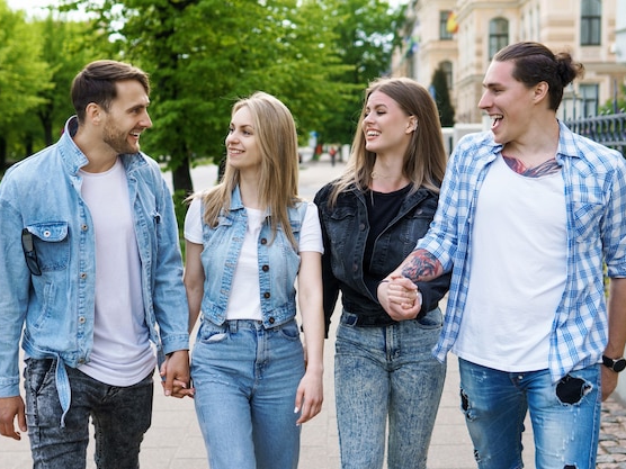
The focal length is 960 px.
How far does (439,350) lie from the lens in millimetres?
3647

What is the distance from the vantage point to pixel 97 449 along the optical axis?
3750mm

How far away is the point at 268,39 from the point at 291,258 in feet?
56.4

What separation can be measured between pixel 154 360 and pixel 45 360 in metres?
0.43

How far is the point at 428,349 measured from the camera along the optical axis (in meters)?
3.79

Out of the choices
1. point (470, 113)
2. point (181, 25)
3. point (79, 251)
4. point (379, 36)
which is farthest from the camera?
point (379, 36)

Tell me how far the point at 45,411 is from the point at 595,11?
3945 cm

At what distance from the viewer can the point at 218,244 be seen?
12.1 ft

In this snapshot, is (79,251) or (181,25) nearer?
(79,251)

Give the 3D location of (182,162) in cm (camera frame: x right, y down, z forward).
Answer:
(-268, -148, 1969)

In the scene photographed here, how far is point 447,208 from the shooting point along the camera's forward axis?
3625mm

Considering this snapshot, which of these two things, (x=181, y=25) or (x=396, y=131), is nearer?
(x=396, y=131)

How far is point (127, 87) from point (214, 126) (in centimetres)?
1553

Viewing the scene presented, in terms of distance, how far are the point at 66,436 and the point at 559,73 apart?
2.22 metres

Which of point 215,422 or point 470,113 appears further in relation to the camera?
point 470,113

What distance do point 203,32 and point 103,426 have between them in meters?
15.4

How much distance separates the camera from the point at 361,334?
3.80m

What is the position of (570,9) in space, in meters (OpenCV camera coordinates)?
(10.61, -9.29, 39.33)

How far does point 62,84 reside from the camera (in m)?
56.6

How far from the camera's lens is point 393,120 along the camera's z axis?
391cm

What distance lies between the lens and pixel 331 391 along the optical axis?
7.06 m

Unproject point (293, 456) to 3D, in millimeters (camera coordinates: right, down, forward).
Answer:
(-77, 864, 3725)

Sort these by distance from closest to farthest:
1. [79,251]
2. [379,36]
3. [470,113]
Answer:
1. [79,251]
2. [470,113]
3. [379,36]
